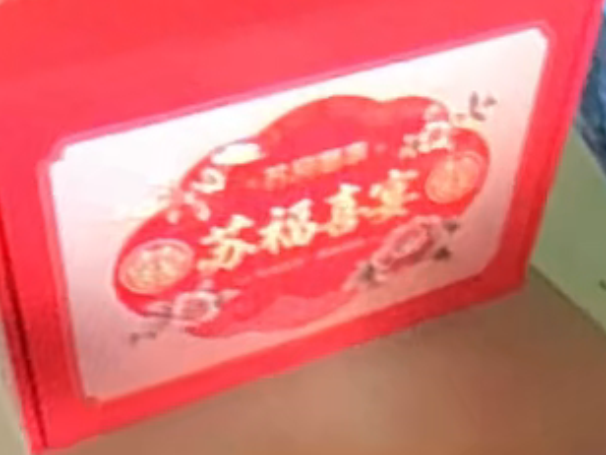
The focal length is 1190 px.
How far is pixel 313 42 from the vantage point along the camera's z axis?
1.822ft

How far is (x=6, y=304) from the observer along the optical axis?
60.1 cm

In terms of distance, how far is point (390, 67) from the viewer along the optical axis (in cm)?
59.1

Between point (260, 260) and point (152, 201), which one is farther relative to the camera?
point (260, 260)

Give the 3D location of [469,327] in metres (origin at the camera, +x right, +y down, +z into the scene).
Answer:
(0.108, 0.065, 0.770)

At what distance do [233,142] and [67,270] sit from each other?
10.2cm

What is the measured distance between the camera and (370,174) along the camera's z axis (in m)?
0.638

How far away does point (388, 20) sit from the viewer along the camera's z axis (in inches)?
22.34

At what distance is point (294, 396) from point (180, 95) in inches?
9.64

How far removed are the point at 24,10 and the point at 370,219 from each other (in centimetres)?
22.4

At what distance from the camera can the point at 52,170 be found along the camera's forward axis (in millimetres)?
544

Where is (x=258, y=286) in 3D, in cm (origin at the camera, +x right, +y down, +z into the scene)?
(-2.4, 3.3, 66.6)

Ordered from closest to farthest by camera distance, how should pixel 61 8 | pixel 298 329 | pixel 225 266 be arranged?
pixel 61 8 → pixel 225 266 → pixel 298 329

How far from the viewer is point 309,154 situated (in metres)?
0.610

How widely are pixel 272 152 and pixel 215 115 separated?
45 millimetres

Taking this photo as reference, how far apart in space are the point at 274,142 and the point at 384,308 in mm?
176

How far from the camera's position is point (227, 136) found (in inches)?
22.74

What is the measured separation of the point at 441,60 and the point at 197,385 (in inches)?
9.56

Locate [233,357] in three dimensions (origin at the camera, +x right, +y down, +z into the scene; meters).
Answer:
(-0.041, 0.076, 0.702)

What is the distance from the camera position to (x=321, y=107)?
593 millimetres

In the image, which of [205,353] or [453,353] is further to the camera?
[453,353]

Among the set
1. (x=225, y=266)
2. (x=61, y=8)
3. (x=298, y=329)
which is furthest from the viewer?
(x=298, y=329)
